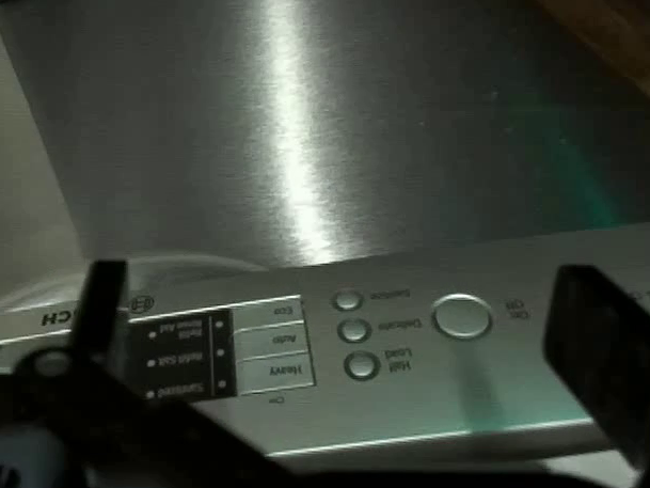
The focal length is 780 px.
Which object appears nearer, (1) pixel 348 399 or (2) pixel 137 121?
(1) pixel 348 399

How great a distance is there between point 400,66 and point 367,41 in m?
0.063

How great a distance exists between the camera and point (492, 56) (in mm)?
536

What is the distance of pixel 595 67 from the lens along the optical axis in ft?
1.637

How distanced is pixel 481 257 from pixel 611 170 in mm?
102

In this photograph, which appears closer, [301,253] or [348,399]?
[348,399]

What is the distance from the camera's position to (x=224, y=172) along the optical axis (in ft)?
1.492

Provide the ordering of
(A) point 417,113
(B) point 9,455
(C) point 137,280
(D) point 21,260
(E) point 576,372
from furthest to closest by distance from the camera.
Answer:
(A) point 417,113, (D) point 21,260, (C) point 137,280, (E) point 576,372, (B) point 9,455

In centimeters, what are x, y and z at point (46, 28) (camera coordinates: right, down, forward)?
(-28.7, -22.4, 77.0)

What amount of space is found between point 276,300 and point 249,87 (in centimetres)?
26.3

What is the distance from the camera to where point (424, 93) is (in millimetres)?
502

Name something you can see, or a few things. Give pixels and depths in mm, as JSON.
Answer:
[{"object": "dark display", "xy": [185, 356], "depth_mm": 314}]

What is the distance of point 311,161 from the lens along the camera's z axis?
45.2cm

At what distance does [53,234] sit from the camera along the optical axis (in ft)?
1.387

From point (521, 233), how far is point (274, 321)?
12.2 centimetres

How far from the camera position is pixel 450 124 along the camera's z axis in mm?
464

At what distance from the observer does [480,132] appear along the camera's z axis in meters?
0.450

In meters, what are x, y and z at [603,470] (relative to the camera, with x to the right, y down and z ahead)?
(0.086, 0.071, 0.271)
